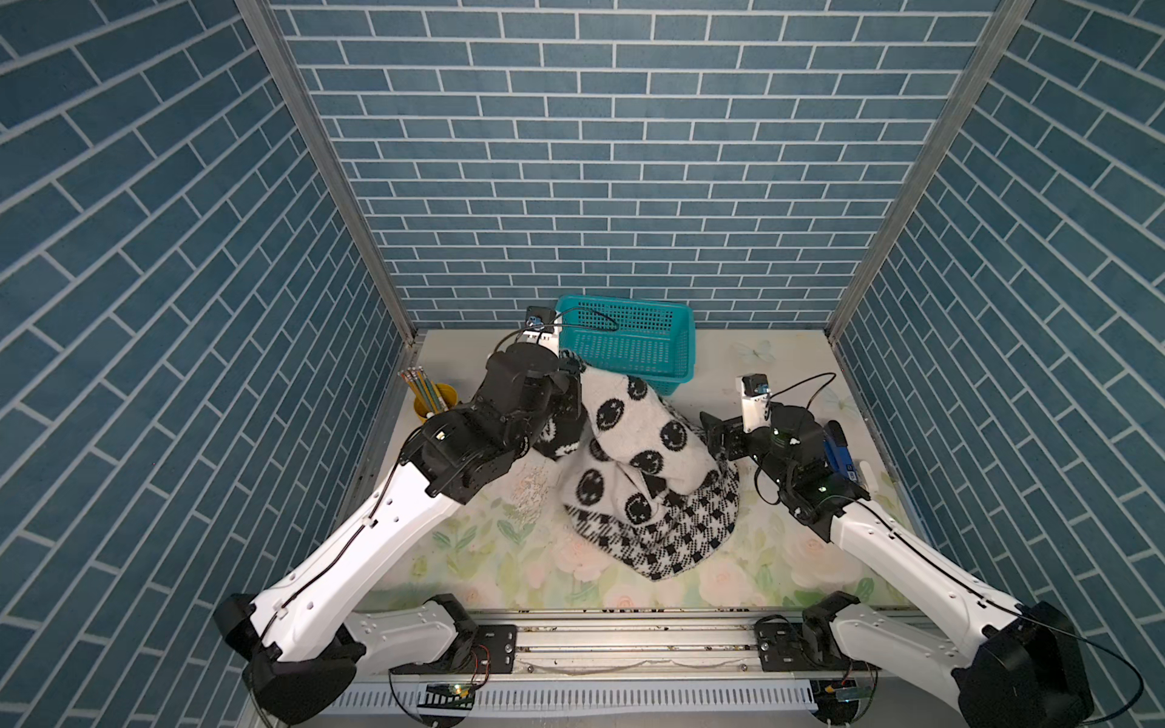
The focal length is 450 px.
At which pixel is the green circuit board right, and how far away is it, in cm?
(845, 694), 71.7 cm
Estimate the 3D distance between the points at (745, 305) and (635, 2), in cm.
72.0
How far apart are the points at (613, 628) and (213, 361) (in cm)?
75.5
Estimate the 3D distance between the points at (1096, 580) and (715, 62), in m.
0.964
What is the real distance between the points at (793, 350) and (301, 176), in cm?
118.8
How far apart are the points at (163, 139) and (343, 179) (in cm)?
36.4
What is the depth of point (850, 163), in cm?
91.8
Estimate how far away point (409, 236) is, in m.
1.045
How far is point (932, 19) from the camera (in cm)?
73.7
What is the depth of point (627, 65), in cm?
77.7
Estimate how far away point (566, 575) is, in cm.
83.1
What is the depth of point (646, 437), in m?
0.820
